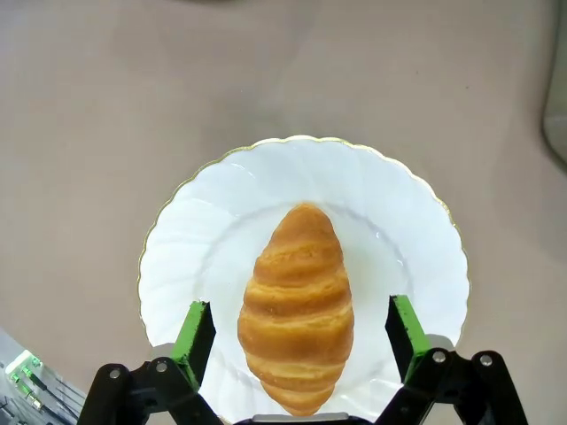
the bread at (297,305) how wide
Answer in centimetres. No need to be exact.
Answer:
6 centimetres
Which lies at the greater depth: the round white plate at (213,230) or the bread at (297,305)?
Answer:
The round white plate
